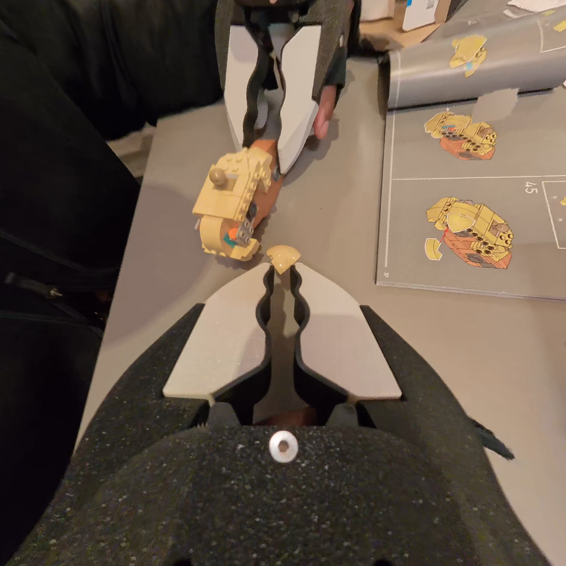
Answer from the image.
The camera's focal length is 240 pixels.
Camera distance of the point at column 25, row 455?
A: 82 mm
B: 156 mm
B
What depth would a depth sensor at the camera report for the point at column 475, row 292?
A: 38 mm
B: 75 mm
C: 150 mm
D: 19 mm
C
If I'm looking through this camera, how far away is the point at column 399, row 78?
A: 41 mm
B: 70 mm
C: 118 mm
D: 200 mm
D
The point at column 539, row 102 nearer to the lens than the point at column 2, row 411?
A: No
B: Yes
A
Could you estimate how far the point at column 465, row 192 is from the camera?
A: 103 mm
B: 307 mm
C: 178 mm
C
